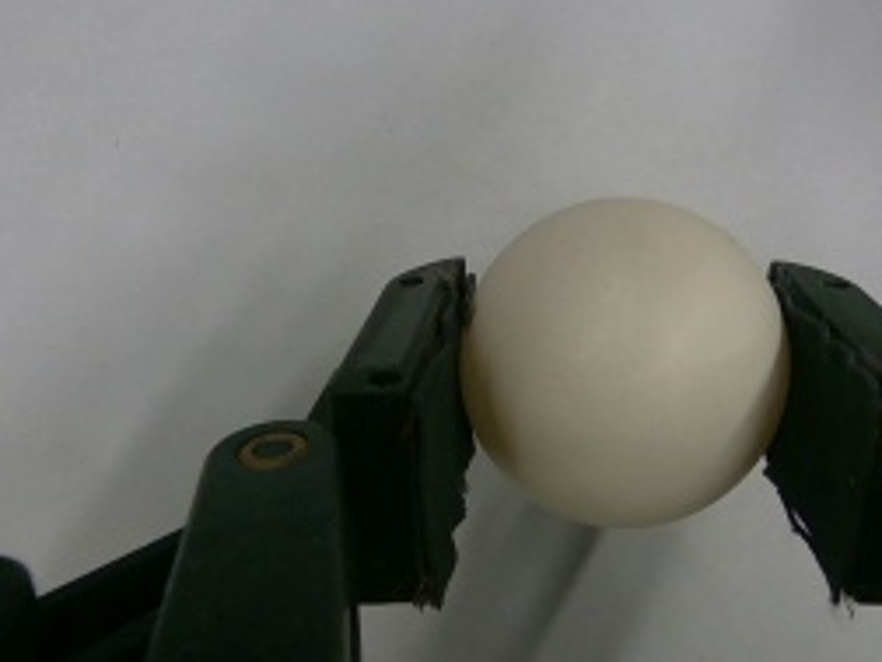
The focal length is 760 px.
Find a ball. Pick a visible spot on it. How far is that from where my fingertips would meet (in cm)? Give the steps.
Where the fingertips would meet: at (611, 348), depth ≈ 11.4 cm
Ball: at (624, 341), depth ≈ 7.1 cm
Forward = object depth − fingertip depth = 7.1 − 11.4 = -4.3 cm
Right of the fingertips ≈ -0.2 cm
Down from the fingertips ≈ -0.3 cm
Straight-line distance = √(forward² + right² + down²) = √((-4.3)² + (-0.2)² + (-0.3)²) = 4.3 cm
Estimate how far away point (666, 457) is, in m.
0.071
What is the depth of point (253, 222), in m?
0.148
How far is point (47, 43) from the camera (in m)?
0.155
